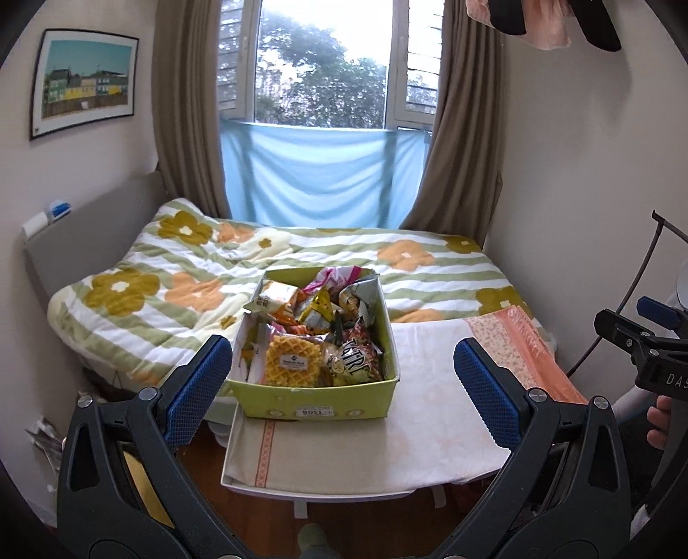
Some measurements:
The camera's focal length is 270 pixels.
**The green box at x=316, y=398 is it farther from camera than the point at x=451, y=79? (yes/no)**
No

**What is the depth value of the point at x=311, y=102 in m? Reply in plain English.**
Its depth is about 1.42 m.

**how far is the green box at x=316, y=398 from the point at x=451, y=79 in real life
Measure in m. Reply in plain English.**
It comes to 1.59 m.

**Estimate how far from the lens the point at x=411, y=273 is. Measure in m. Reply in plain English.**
It's 1.16 m away.

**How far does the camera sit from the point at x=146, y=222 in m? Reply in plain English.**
1.14 m from the camera.

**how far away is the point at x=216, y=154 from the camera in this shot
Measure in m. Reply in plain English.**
I'd say 1.38 m.

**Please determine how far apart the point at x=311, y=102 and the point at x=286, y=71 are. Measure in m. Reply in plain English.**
They're about 0.28 m apart.

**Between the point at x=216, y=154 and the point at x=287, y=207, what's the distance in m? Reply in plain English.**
0.59 m

